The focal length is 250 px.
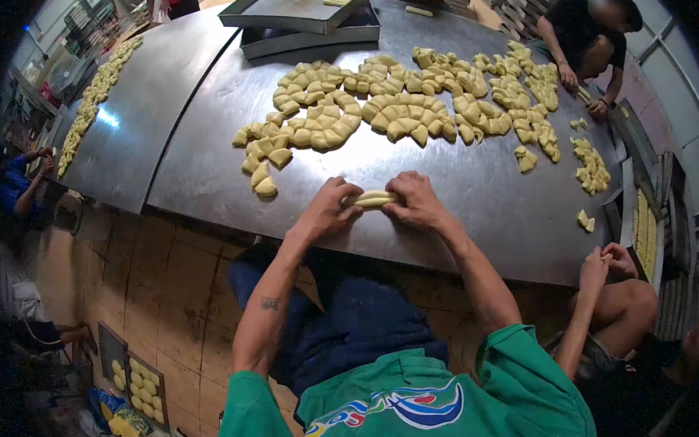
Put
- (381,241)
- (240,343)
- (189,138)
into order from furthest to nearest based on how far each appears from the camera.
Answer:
(189,138), (381,241), (240,343)

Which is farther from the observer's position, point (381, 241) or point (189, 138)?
point (189, 138)

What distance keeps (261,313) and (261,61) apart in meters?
0.656

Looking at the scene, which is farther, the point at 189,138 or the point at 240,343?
the point at 189,138

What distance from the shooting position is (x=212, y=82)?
0.551 m

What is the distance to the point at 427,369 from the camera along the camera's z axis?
379mm

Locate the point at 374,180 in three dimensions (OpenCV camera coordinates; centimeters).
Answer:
(5.0, -7.6, 48.3)

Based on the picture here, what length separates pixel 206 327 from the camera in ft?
3.954

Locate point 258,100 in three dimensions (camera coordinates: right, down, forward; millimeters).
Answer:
(-229, -296, 538)

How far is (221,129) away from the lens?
20.41 inches

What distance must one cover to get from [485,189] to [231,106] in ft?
2.122

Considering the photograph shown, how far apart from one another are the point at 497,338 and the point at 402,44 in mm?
767

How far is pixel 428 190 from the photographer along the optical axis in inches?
16.48

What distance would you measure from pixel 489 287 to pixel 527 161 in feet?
1.249

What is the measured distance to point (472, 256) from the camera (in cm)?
35.2

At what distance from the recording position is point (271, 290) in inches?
13.49

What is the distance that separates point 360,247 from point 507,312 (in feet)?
0.953

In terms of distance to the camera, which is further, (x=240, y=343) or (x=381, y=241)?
(x=381, y=241)

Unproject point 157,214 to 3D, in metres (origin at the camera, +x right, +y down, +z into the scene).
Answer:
(-1.172, -0.027, 1.167)

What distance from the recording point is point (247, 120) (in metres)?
0.522

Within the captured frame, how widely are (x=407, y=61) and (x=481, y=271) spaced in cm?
58.1

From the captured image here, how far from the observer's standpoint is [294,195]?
0.474m

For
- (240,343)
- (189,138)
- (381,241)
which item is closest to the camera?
(240,343)
